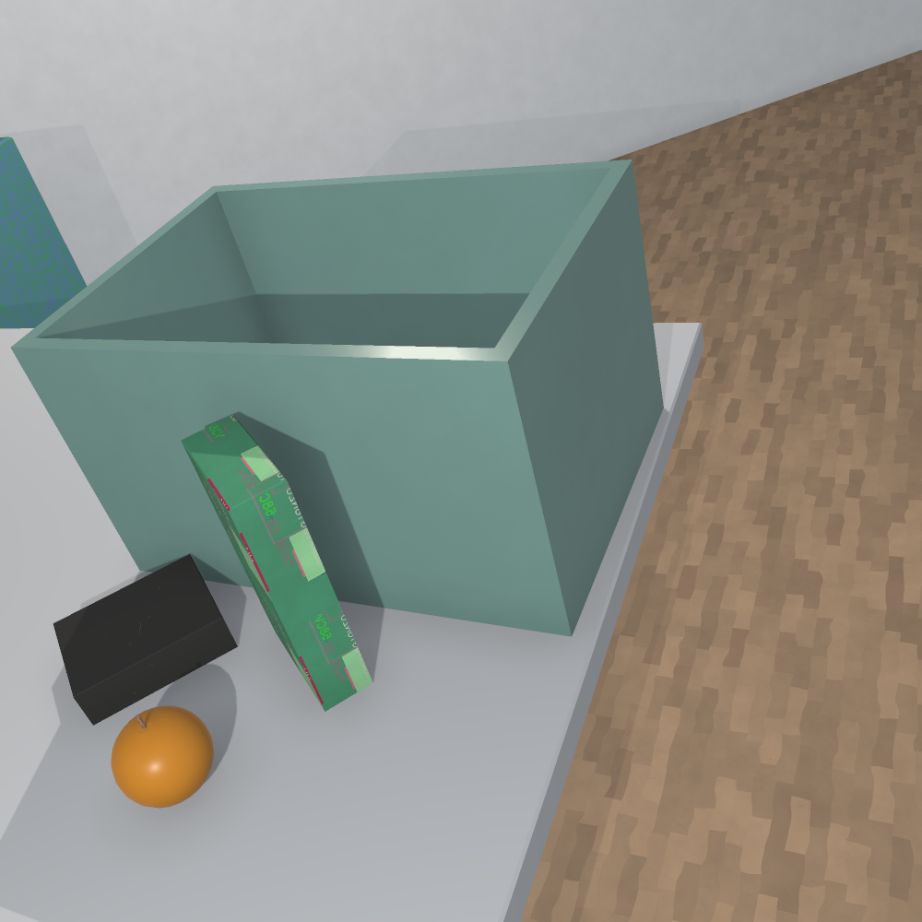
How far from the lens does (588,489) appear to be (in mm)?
673

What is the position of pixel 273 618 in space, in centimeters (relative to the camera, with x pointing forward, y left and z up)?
(66.5, 12.6, -10.5)

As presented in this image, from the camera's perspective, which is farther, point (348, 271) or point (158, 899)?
point (348, 271)

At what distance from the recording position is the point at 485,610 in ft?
2.234

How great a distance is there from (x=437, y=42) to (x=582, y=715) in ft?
8.645

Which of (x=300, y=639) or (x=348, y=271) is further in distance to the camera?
(x=348, y=271)

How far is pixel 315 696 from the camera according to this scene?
668 millimetres

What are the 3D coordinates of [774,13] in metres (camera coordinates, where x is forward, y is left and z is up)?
(3.152, -0.997, 1.422)

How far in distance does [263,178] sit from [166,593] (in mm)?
2401

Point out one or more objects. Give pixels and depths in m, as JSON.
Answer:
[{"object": "box", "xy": [278, 558], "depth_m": 0.585}]

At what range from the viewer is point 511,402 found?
1.807 ft

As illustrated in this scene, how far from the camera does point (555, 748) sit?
0.596 m

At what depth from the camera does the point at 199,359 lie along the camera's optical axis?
628 millimetres

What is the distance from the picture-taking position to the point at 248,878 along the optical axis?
0.574 meters

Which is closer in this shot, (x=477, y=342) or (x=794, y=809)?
(x=477, y=342)

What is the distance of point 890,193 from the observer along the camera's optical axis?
263.4cm

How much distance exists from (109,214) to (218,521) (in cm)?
238.7

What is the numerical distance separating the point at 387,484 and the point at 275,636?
171 mm
